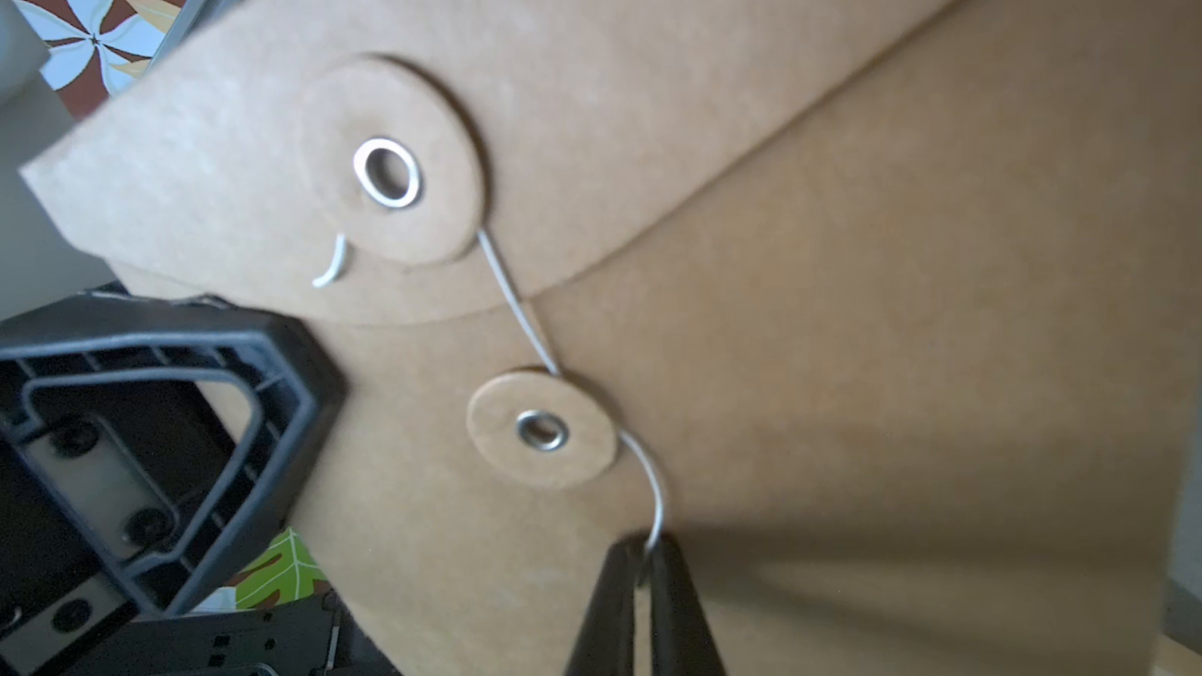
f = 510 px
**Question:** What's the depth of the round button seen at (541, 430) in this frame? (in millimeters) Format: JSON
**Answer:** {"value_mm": 80}

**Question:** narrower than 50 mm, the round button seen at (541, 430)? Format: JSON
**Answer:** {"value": true}

